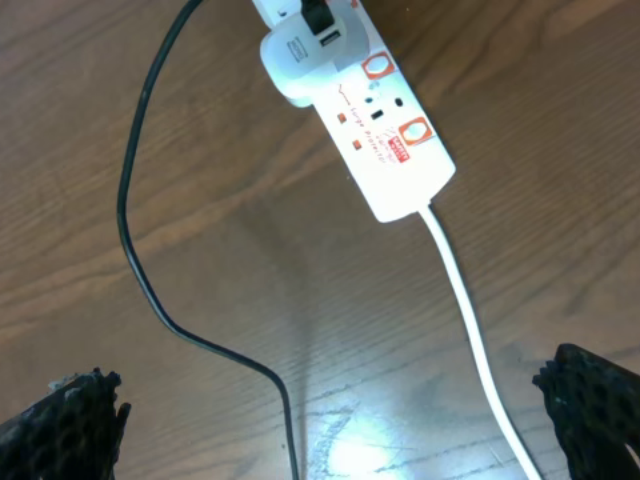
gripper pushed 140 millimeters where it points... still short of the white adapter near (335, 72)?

yes

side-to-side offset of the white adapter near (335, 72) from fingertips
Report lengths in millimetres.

right by 12 millimeters

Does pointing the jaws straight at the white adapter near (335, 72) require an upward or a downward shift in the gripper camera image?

up

